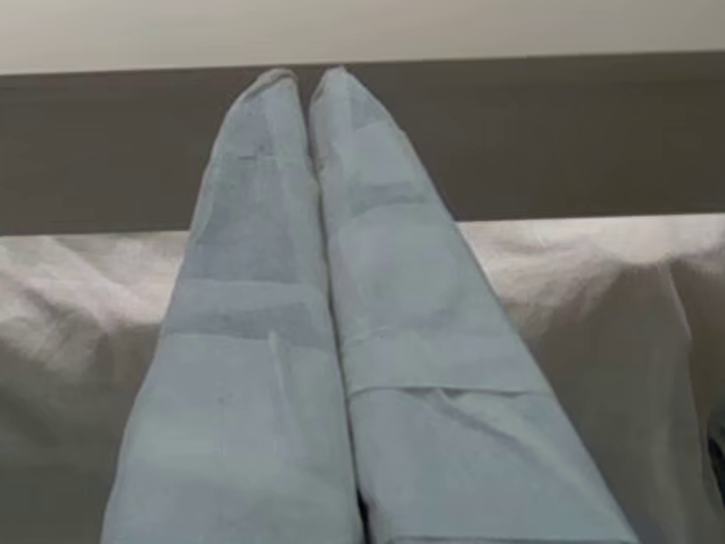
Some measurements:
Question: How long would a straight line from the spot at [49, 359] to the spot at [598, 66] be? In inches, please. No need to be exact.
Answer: 18 in.

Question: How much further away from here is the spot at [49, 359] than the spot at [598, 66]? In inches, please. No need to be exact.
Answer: 12 in.

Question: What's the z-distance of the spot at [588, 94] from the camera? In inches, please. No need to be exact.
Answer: 18 in.

